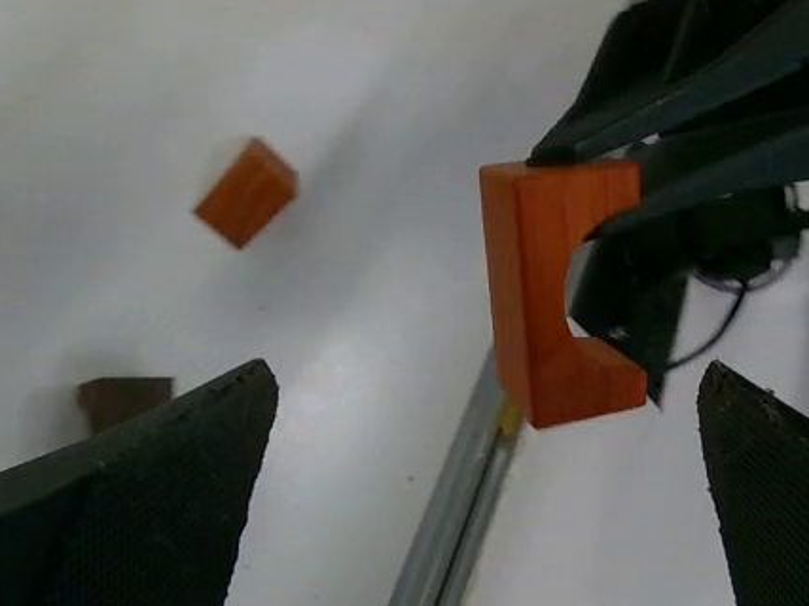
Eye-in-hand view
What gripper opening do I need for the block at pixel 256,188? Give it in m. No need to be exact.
About 0.03 m.
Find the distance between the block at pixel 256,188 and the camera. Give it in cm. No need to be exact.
I'd say 36 cm.
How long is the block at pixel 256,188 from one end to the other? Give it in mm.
That's around 47 mm.
